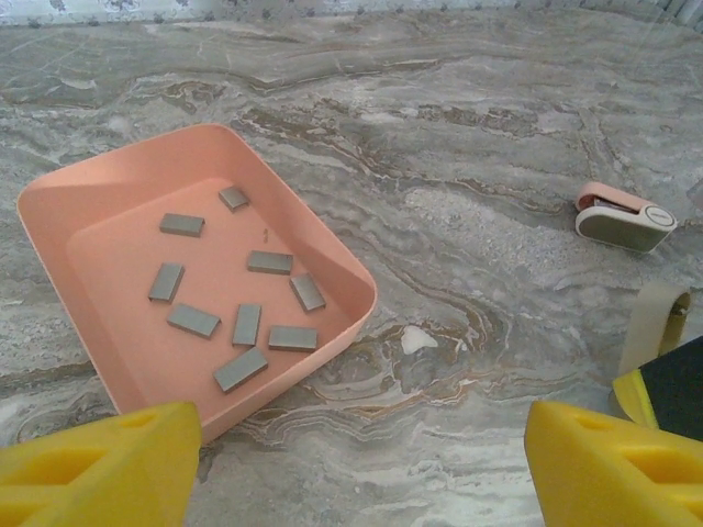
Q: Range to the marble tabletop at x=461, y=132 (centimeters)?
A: Looks like 38.9 centimeters.
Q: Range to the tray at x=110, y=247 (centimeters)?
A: Looks like 27.0 centimeters.
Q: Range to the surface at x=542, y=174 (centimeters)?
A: Looks like 36.7 centimeters.
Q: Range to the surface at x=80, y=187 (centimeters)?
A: Looks like 26.0 centimeters.
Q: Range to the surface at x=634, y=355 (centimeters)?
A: Looks like 21.2 centimeters.
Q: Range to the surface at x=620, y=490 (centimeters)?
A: Looks like 6.0 centimeters.
